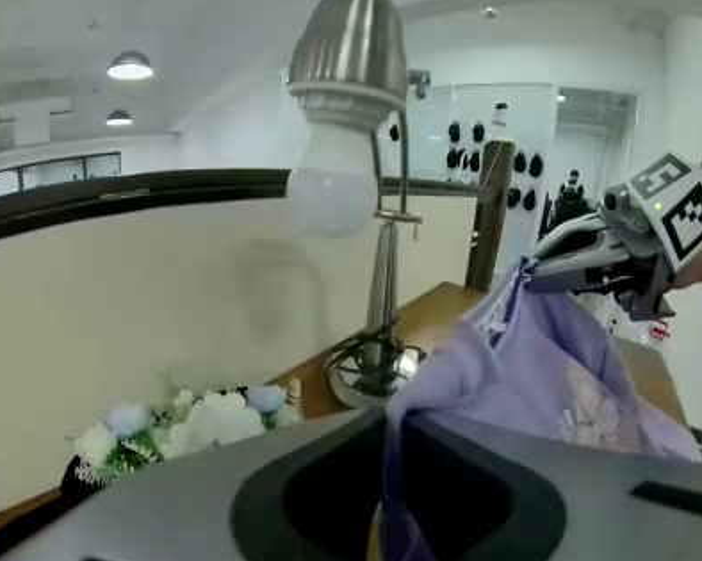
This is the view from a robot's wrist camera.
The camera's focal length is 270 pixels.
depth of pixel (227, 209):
277 mm
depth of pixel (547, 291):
219 mm
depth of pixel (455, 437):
76 mm
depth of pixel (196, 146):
4161 mm
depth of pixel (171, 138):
4159 mm
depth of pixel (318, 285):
402 mm
